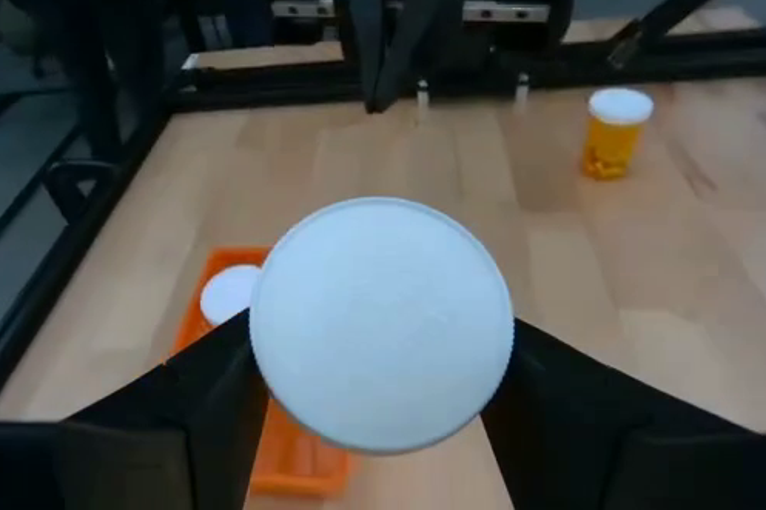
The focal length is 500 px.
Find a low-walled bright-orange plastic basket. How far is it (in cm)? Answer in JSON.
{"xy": [301, 466], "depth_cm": 27.9}
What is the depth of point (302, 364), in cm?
8.9
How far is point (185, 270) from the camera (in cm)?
41.9
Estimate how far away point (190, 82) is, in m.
0.64
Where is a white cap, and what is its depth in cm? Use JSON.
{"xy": [383, 327], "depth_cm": 9.1}
